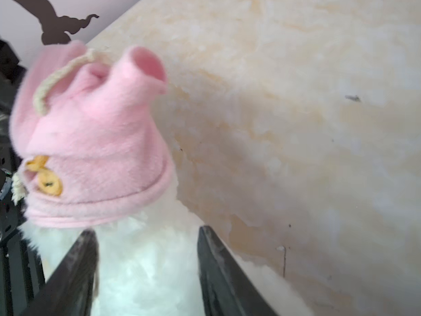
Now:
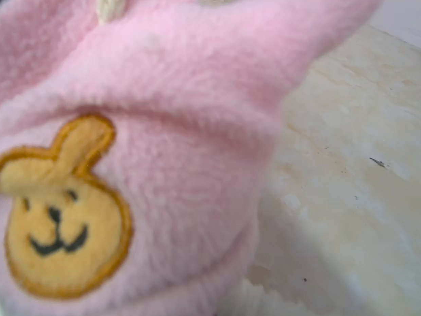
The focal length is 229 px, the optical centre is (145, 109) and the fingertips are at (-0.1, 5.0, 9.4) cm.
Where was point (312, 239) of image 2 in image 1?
[293, 192]
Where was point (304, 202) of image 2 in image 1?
[285, 161]
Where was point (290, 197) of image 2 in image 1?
[272, 161]
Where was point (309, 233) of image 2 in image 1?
[290, 187]
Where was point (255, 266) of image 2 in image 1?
[247, 227]
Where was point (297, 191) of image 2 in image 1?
[278, 153]
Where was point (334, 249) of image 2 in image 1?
[313, 194]
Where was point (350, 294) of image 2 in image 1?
[327, 227]
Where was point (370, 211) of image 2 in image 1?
[347, 148]
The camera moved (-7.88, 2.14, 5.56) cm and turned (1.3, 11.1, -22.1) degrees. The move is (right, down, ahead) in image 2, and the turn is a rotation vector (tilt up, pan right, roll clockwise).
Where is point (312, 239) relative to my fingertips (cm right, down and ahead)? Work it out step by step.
Same point in image 1: (293, 192)
Lens distortion: small
With the camera's turn undone = (293, 192) rotated by (-1.3, -11.1, 22.1) degrees = (200, 229)
Shift in x = 200 − 312 = -112 px
Pixels from centre = 200 − 145 = 55 px
Depth = (focal length × move right − pixels from centre × move ahead) ÷ shift = (229 × (-7.88) − 55 × 5.56) ÷ (-112) = (-1804.52 − 305.8) ÷ (-112) = -2110.32 ÷ (-112) = 18.8 cm
Right of the camera ≈ 13.8 cm
Down from the camera ≈ 10.1 cm
From the fingertips = (right, down, depth) − fingertips = (13.8, 10.1, 18.8) − (-0.1, 5.0, 9.4) = (13.9, 5.1, 9.4) cm
Between the fingers? no
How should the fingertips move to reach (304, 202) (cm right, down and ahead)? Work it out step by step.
Same point in image 1: (285, 161)
Lens distortion: small
With the camera's turn undone = (285, 161) rotated by (-1.3, -11.1, 22.1) degrees = (204, 199)
Shift in x = 204 − 304 = -100 px
Pixels from centre = 204 − 145 = 59 px
Depth = (focal length × move right − pixels from centre × move ahead) ÷ shift = (229 × (-7.88) − 59 × 5.56) ÷ (-100) = (-1804.52 − 328.04) ÷ (-100) = -2132.56 ÷ (-100) = 21.3 cm
Right of the camera ≈ 14.9 cm
Down from the camera ≈ 8.2 cm
From the fingertips = (right, down, depth) − fingertips = (14.9, 8.2, 21.3) − (-0.1, 5.0, 9.4) = (15.0, 3.2, 11.9) cm
Between the fingers? no
